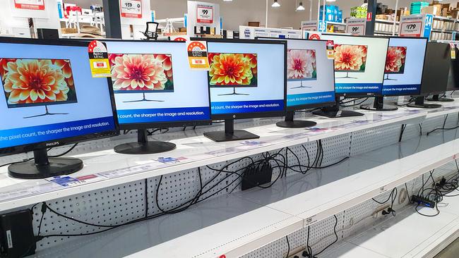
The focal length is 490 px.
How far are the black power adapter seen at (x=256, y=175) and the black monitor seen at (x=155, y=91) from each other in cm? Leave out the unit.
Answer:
74
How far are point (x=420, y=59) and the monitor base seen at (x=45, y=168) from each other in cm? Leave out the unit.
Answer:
223
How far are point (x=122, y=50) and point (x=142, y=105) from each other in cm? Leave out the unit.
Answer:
21
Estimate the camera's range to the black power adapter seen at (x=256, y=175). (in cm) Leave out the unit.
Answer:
230
